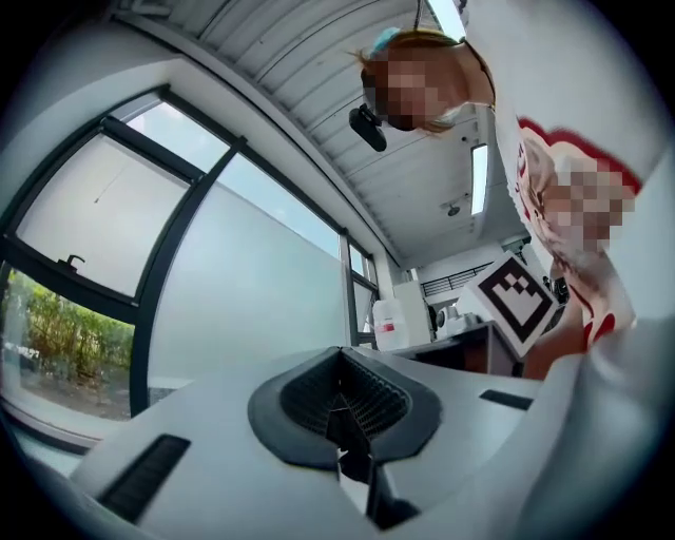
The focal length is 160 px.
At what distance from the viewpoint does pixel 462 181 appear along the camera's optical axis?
77.12 inches

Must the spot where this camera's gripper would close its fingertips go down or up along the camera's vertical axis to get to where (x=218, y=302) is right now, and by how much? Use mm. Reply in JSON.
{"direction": "down", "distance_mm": 143}

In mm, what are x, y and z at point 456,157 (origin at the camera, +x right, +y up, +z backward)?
(1640, 1532, -1616)

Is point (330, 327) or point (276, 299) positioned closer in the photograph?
point (276, 299)

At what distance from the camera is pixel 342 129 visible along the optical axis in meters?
1.41

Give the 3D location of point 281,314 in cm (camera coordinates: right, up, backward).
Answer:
(-42.1, -34.9, -113.6)

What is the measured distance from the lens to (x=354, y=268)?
2.60 m

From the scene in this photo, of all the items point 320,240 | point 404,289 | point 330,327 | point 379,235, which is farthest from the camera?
point 379,235

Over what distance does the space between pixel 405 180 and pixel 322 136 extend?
1308mm

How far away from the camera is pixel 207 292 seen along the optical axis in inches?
29.55

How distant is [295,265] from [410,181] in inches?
79.72

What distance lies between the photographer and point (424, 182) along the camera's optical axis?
2053 millimetres

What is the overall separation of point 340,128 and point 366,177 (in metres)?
0.76

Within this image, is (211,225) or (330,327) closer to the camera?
(211,225)

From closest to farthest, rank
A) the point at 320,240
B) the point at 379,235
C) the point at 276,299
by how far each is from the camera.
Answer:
the point at 276,299, the point at 320,240, the point at 379,235

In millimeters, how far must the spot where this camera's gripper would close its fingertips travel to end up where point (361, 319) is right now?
2156

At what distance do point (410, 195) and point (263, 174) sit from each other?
84.34 inches

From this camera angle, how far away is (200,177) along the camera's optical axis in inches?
30.17

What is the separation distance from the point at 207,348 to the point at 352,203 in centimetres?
225.3

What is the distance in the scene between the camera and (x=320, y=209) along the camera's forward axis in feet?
6.82

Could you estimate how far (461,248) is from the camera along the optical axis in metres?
3.66

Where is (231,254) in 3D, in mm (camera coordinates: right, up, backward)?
(-705, 94, -949)

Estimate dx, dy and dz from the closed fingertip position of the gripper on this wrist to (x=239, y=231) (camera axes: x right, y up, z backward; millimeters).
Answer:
(-722, 327, -940)

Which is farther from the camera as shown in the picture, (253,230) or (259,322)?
(253,230)

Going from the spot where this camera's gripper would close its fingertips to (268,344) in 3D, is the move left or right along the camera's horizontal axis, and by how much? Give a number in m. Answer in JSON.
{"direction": "left", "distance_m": 0.471}

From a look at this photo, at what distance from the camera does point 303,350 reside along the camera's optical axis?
119.1cm

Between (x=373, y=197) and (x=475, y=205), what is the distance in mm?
1651
